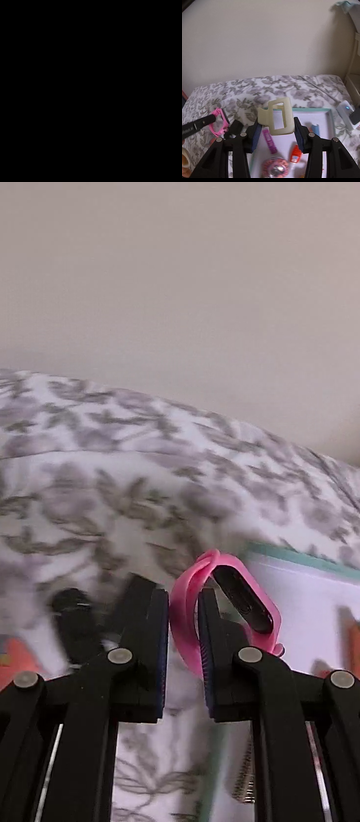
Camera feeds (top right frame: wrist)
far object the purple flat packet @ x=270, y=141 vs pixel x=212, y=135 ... Pixel x=212, y=135.
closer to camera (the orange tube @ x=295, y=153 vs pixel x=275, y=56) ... The orange tube @ x=295, y=153.
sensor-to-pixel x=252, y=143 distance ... 65 mm.
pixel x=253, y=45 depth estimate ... 371 mm.
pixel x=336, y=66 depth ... 354 mm.
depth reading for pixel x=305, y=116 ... 251 mm.
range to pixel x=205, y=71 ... 513 mm.
